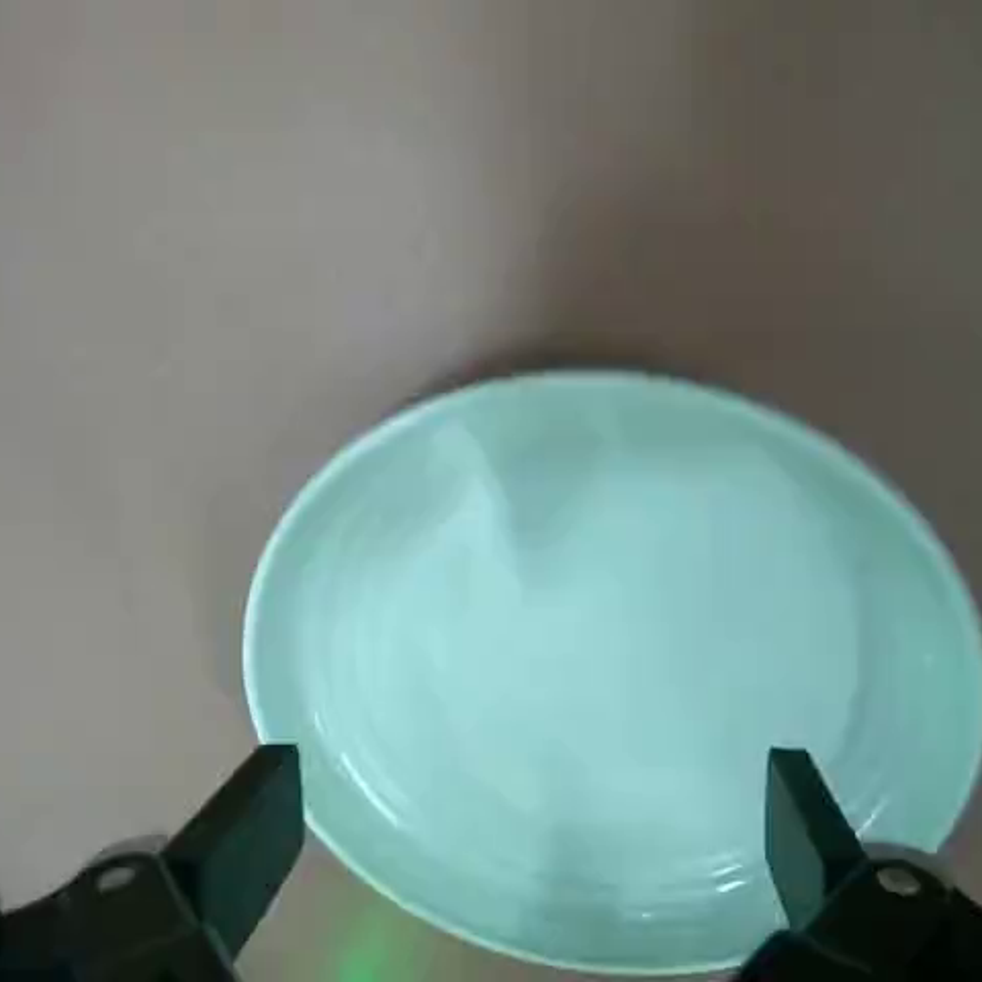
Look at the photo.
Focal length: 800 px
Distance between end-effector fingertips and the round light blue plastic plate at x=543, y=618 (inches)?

The fingertips are 2.6 in from the round light blue plastic plate at x=543, y=618.

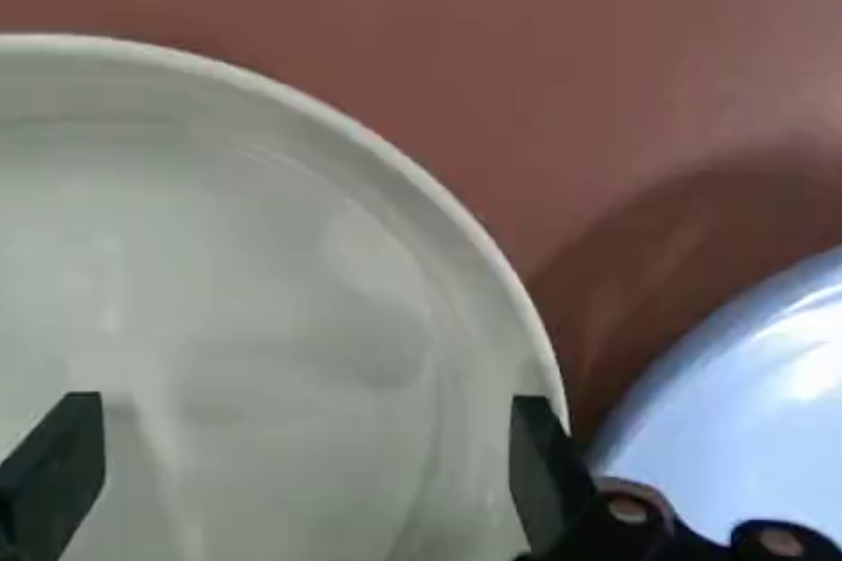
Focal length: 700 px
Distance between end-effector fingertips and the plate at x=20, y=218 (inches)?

The fingertips are 2.9 in from the plate at x=20, y=218.

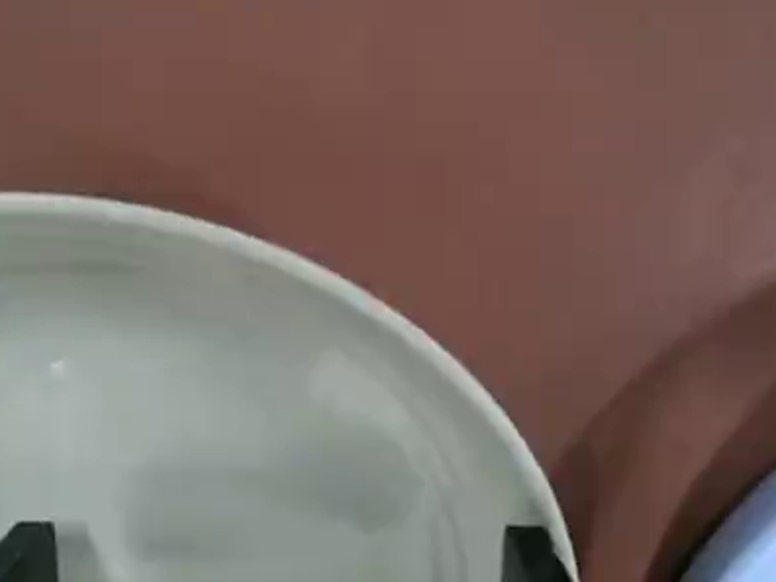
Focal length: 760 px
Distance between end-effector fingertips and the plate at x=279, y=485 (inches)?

The fingertips are 0.5 in from the plate at x=279, y=485.

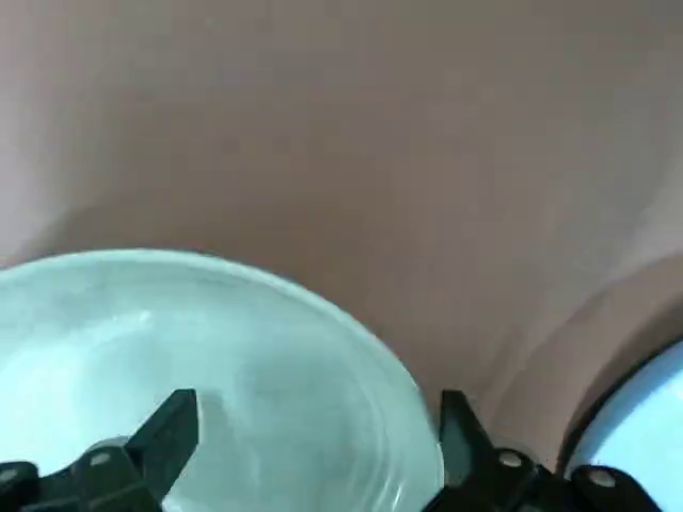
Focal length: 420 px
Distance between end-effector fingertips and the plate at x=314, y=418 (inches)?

The fingertips are 0.4 in from the plate at x=314, y=418.

